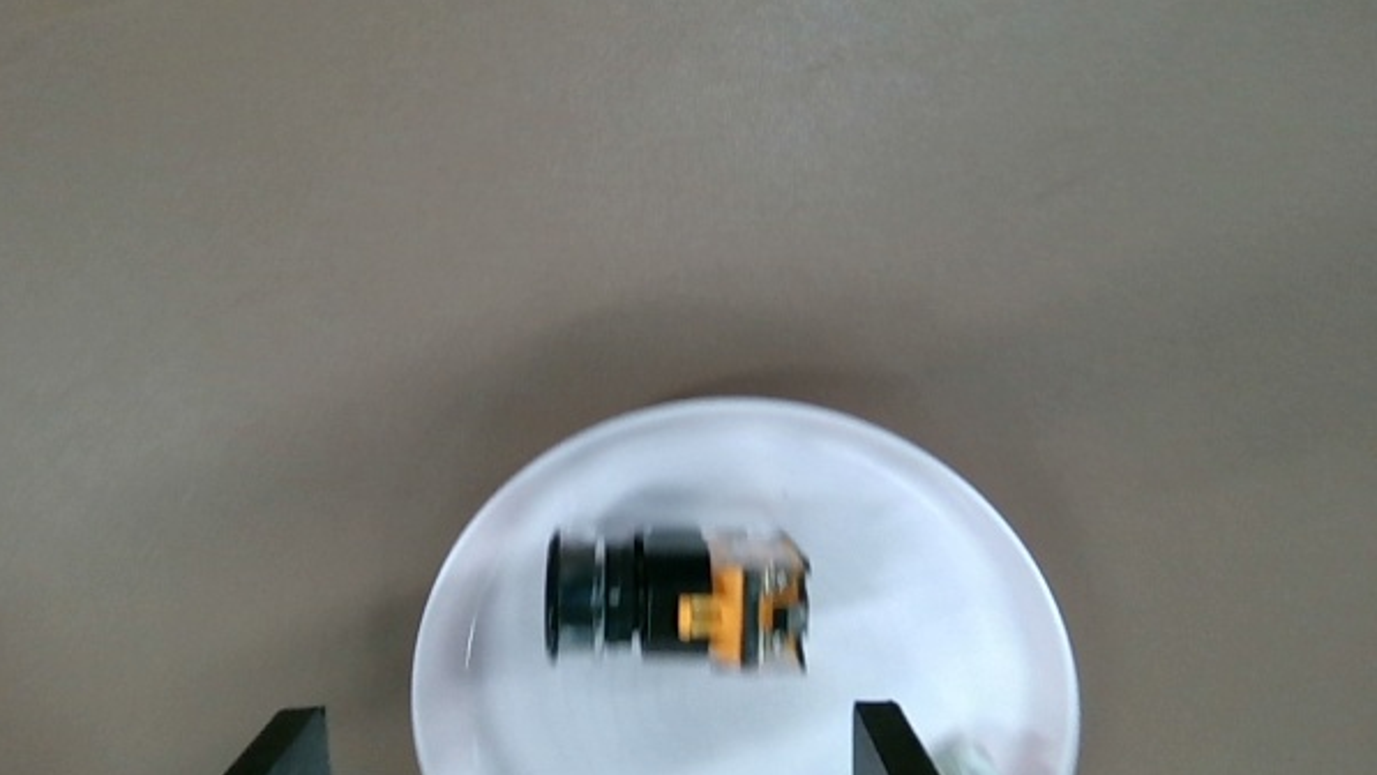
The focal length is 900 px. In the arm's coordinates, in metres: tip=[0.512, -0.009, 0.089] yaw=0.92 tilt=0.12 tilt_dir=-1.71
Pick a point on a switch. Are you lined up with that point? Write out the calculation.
Switch: pixel (681, 596)
Spot straight below the gripper: (631, 581)
Gap right in the image: about 0.014 m
Gap up in the image: about -0.003 m
Image right, in the arm's axes = (cos(yaw), sin(yaw)) = (cos(0.92), sin(0.92)) = (0.606, 0.796)
Image up, in the arm's axes = (-sin(yaw), cos(yaw)) = (-0.796, 0.606)
Move = gap right * image right + gap up * image up = 0.014 * (0.606, 0.796) + (-0.003) * (-0.796, 0.606) = (0.011, 0.009) m
Target = tip + move = (0.512, -0.009) + (0.011, 0.009) = (0.523, 0.000) m
Length of the move = sqrt(0.011^2 + 0.009^2) = 0.014 m
Lined up (within 0.02 m)? 0.014 < 0.02, so yes
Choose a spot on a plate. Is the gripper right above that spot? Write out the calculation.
Plate: pixel (596, 762)
Spot straight below the gripper: (631, 581)
Gap right in the image: about -0.016 m
Gap up in the image: about -0.074 m
Image right, in the arm's axes = (cos(yaw), sin(yaw)) = (cos(0.92), sin(0.92)) = (0.606, 0.796)
Image up, in the arm's axes = (-sin(yaw), cos(yaw)) = (-0.796, 0.606)
Move = gap right * image right + gap up * image up = -0.016 * (0.606, 0.796) + (-0.074) * (-0.796, 0.606) = (0.049, -0.058) m
Target = tip + move = (0.512, -0.009) + (0.049, -0.058) = (0.561, -0.067) m
Length of the move = sqrt(0.049^2 + (-0.058)^2) = 0.076 m
Lined up (within 0.02 m)? 0.076 >= 0.02, so no
